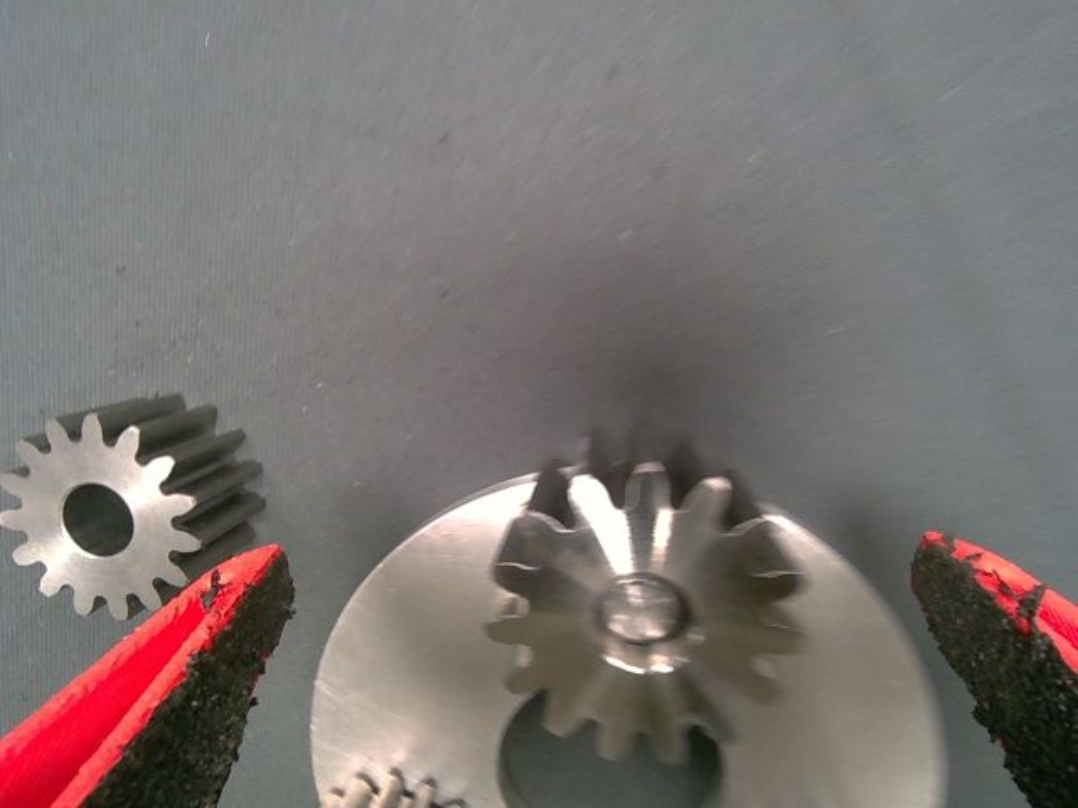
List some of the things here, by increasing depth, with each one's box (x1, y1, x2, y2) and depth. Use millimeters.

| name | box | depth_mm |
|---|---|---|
| silver metal gear | [488, 463, 800, 764] | 100 |
| silver metal gear | [0, 396, 264, 619] | 127 |
| round metal plate | [312, 478, 945, 808] | 140 |

